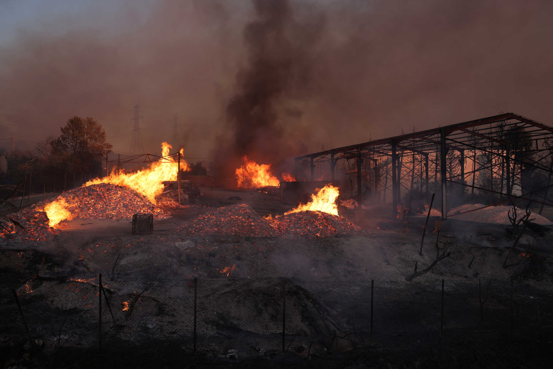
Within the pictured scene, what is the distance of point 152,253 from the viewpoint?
10.6 m

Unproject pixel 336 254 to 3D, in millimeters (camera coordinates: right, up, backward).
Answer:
(2721, -3200, -11750)

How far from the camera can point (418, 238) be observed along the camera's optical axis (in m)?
13.4

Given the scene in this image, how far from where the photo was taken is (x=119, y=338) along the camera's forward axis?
20.5 feet

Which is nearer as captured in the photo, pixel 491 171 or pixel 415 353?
pixel 415 353

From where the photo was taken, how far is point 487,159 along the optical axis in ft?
95.8

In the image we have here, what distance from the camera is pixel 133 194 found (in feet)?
72.4

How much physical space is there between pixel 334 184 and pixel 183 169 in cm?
3282

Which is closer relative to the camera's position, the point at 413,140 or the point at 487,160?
the point at 413,140

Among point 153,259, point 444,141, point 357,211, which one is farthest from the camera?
point 357,211

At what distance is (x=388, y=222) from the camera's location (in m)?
17.5

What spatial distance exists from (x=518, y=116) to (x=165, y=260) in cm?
1777

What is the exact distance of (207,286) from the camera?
886cm

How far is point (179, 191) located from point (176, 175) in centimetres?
794

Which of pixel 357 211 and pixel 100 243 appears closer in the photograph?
pixel 100 243

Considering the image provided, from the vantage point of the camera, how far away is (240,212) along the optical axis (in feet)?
49.6

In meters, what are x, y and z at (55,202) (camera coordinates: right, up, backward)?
(-16.14, -1.28, -18.77)

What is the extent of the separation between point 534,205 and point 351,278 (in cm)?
3064

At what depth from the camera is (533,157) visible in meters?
27.0

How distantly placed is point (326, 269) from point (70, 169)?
4850cm

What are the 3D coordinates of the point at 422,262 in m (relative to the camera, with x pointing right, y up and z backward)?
(6.64, -3.55, -11.66)

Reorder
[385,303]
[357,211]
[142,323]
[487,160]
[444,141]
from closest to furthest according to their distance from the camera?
[142,323] → [385,303] → [444,141] → [357,211] → [487,160]

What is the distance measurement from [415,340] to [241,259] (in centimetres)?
677
